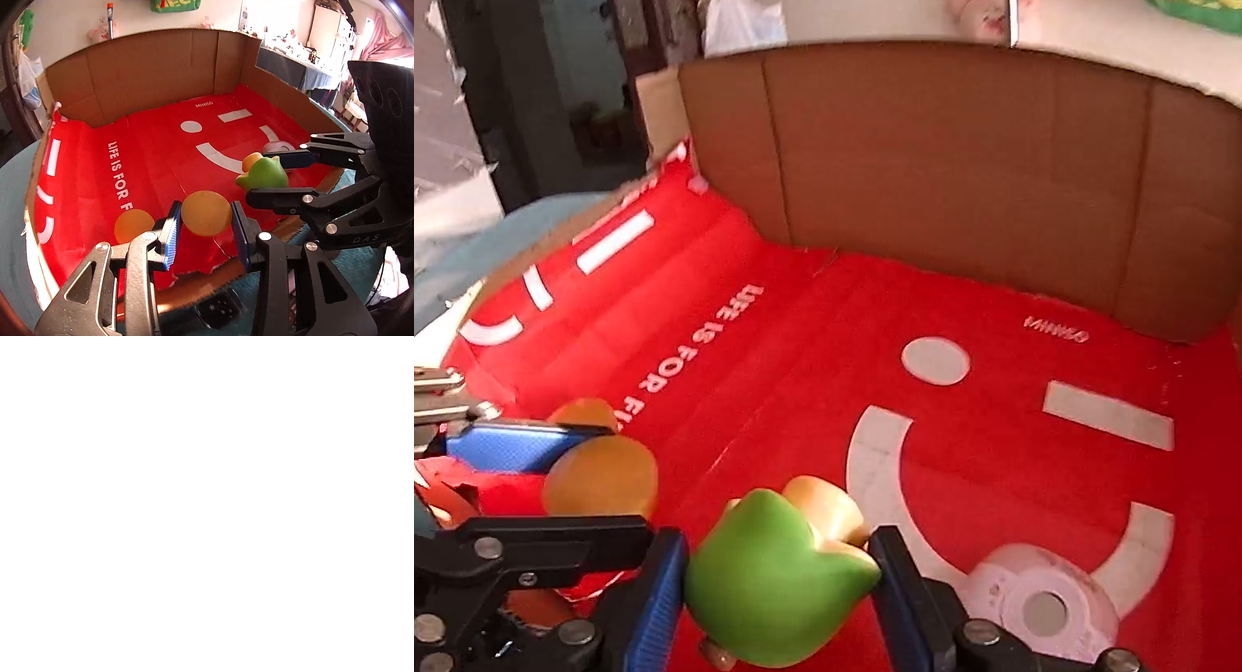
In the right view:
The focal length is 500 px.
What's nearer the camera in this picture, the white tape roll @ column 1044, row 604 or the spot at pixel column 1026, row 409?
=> white tape roll @ column 1044, row 604
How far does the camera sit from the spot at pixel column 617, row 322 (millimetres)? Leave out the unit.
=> 251
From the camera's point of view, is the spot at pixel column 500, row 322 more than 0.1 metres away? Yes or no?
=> yes
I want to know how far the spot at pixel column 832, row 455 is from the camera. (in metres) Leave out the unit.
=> 0.185
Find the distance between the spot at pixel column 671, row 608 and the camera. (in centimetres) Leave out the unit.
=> 8.9
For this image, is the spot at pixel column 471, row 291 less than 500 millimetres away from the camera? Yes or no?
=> yes
